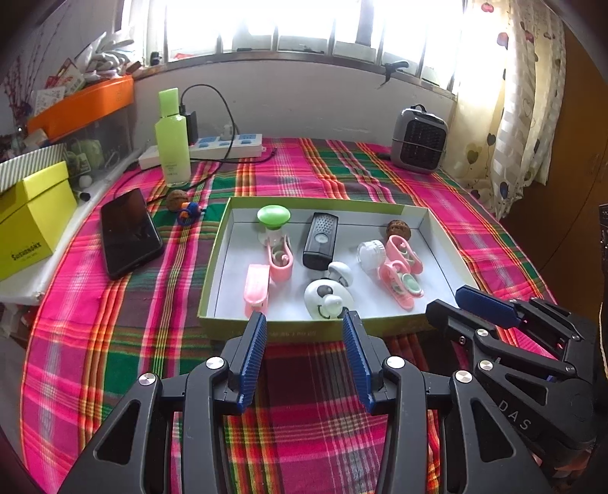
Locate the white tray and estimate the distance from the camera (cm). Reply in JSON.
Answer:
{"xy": [437, 228], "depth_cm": 24.6}

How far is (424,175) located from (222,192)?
0.41 m

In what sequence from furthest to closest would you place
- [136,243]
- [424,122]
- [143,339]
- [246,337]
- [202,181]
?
[424,122], [202,181], [136,243], [143,339], [246,337]

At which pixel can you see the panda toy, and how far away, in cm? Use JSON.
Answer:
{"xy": [328, 298], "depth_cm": 17.1}

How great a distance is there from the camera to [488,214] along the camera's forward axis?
0.37 meters

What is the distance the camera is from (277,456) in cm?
11.2

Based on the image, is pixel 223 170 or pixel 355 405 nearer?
pixel 355 405

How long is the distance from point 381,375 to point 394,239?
0.20 m

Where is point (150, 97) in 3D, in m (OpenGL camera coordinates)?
(-0.393, 0.414, -0.395)

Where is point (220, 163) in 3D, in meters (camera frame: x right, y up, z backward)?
(-0.152, 0.172, -0.380)

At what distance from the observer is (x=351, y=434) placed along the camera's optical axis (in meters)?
0.13

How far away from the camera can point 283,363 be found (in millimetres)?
161

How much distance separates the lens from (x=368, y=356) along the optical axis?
8.0cm

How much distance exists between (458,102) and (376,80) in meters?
0.31

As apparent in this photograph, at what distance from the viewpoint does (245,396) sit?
0.07 metres

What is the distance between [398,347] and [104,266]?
0.32 meters

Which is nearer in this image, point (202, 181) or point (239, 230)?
point (239, 230)

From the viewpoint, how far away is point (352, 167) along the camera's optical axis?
1.350 feet

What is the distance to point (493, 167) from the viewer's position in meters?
0.46
